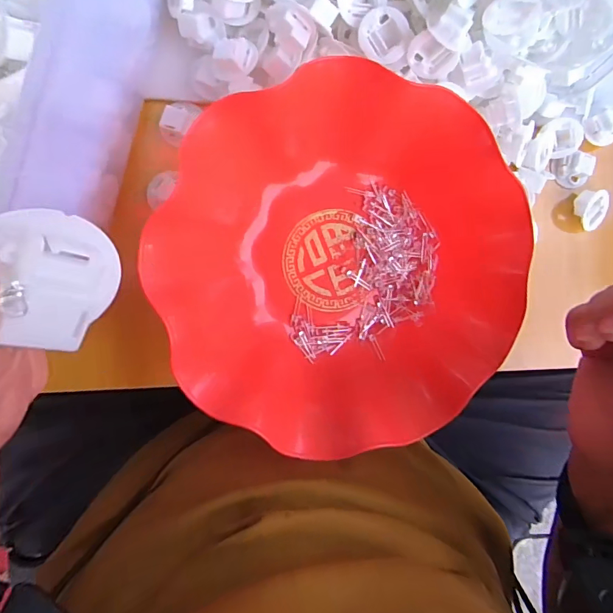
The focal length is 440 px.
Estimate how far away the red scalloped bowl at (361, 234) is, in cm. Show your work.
Opposite edges: (335, 55), (335, 460)
Real size: about 26.1 cm
Size in the image = 460 - 55 = 405 px
Depth = focal length * real size / size in the image = 440 * 26.1 / 405 = 28.4 cm
